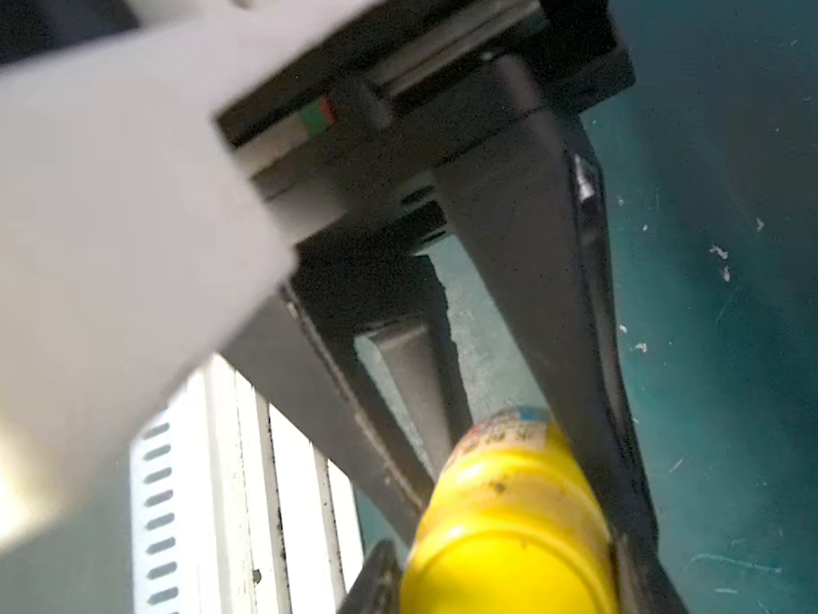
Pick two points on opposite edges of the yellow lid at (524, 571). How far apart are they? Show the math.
Real size ~ 3.0 cm
Opposite edges: (404, 574), (615, 569)
Apparent size = sqrt((615 - 404)**2 + (574 - 569)**2) = 211 px
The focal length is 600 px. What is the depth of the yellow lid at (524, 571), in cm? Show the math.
Depth = focal length * real size / apparent size = 600 * 3.0 / 211 = 8.5 cm
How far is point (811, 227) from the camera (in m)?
0.271
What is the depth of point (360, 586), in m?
0.082
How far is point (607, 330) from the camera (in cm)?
10.1
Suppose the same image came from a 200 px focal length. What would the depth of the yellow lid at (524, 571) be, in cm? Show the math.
Depth = focal length * real size / apparent size = 200 * 3.0 / 211 = 2.8 cm
